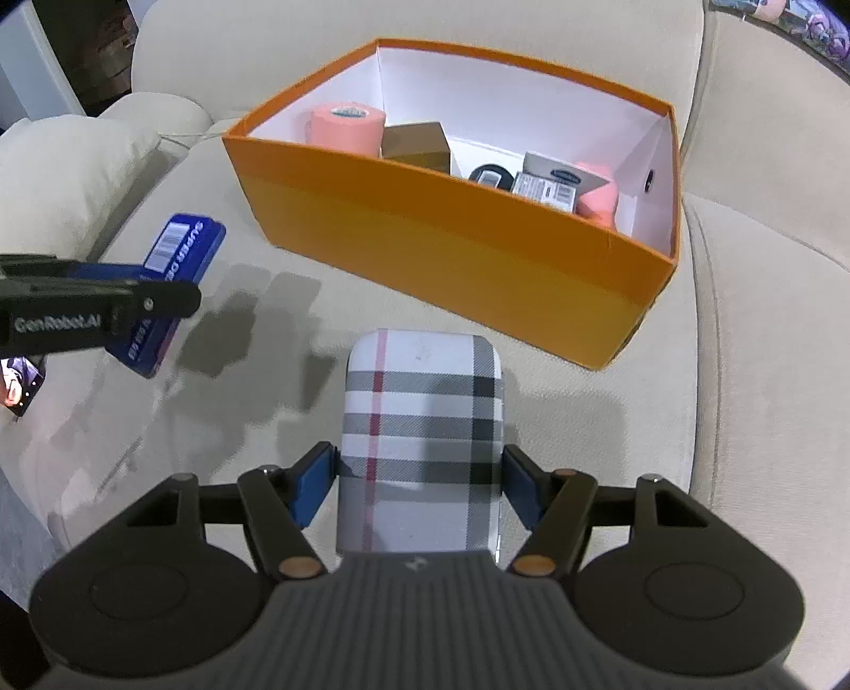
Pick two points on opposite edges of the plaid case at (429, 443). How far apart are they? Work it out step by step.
Actual size ≈ 5.2 cm
Edge pixels: (342, 440), (501, 447)
Size in pixels = sqrt((501 - 342)^2 + (447 - 440)^2) = 159 px
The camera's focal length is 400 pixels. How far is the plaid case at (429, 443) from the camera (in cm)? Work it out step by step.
Depth = focal length * actual size / size in pixels = 400 * 5.2 / 159 = 13.1 cm
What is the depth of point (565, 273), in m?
0.182
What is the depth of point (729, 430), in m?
0.228
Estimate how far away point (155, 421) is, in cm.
25.6
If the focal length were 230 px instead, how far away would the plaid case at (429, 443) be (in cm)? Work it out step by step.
Depth = focal length * actual size / size in pixels = 230 * 5.2 / 159 = 7.5 cm
